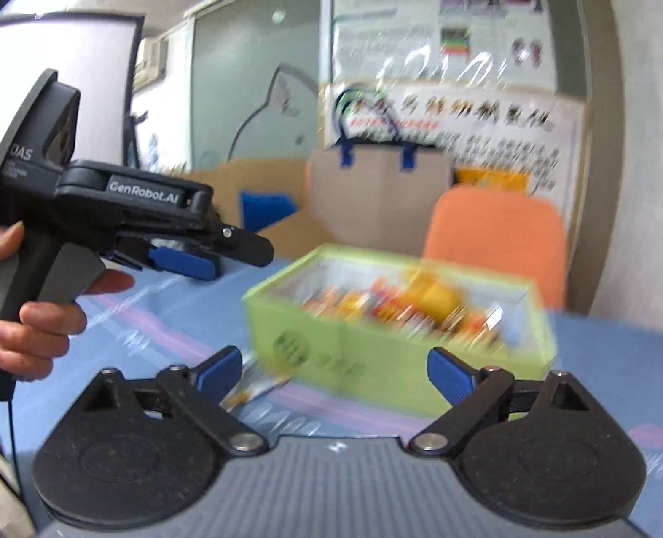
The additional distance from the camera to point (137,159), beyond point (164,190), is 22.3 inches.
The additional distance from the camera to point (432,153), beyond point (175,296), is 12.0 inches.
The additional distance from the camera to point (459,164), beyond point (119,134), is 11.6 inches.
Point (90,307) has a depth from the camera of 17.3 inches.
